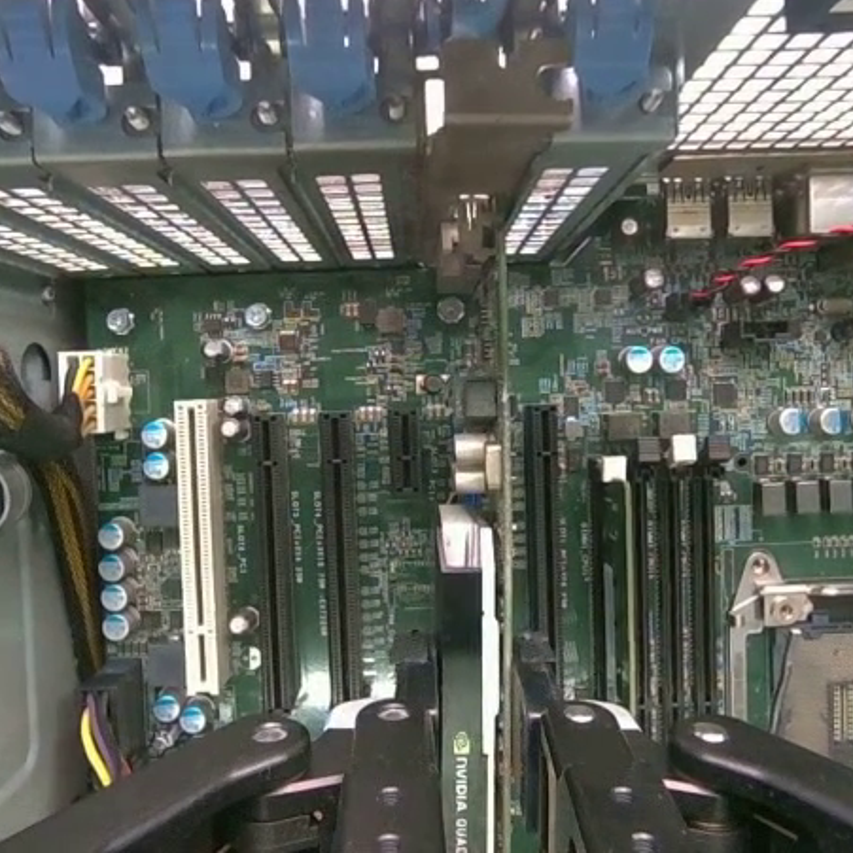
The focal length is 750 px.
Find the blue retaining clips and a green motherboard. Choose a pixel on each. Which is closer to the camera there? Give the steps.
Blue retaining clips: pixel (191, 42), depth ≈ 10.2 cm
Green motherboard: pixel (343, 324), depth ≈ 22.5 cm
Comparison: 10.2 < 22.5
Answer: blue retaining clips
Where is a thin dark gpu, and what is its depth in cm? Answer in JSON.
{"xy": [473, 591], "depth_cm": 15.1}
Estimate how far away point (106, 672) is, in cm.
21.7
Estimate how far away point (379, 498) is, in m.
0.226
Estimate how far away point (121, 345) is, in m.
0.224
